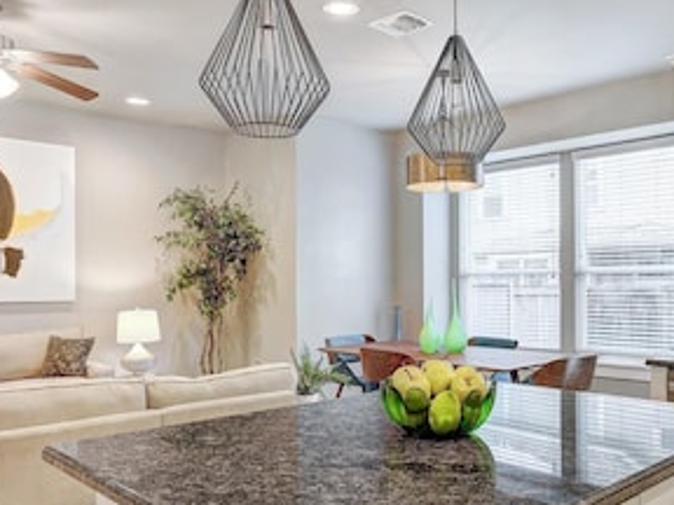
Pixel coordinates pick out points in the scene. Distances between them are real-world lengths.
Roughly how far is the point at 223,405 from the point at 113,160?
13.6 feet

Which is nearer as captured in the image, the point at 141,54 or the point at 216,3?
the point at 216,3

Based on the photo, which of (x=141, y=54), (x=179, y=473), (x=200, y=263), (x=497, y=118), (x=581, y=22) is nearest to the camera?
(x=179, y=473)

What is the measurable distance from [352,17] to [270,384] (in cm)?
211

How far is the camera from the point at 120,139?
6.58m

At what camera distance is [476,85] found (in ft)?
7.35

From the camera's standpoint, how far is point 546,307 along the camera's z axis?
18.7 ft

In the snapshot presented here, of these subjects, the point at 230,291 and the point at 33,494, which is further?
the point at 230,291

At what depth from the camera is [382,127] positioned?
256 inches

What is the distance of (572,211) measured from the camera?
5.52 m

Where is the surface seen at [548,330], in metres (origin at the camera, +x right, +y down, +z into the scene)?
(1.81, 0.67, 5.69)

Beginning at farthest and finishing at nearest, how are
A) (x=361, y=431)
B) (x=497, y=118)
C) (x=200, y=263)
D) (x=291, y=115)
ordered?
(x=200, y=263) → (x=497, y=118) → (x=291, y=115) → (x=361, y=431)

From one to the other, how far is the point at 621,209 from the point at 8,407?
4.38 meters

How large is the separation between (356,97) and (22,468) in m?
3.79

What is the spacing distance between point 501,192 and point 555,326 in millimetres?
1292

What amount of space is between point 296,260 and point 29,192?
2.21 metres

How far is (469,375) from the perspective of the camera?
1553 millimetres

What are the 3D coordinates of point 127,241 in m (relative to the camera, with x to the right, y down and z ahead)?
(-1.86, -0.08, 6.56)

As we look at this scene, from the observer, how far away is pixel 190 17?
161 inches

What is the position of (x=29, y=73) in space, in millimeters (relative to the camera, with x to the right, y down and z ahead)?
(-1692, -988, 4173)

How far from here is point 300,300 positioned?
594cm

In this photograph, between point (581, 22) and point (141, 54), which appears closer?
point (581, 22)

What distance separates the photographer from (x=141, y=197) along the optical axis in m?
6.66
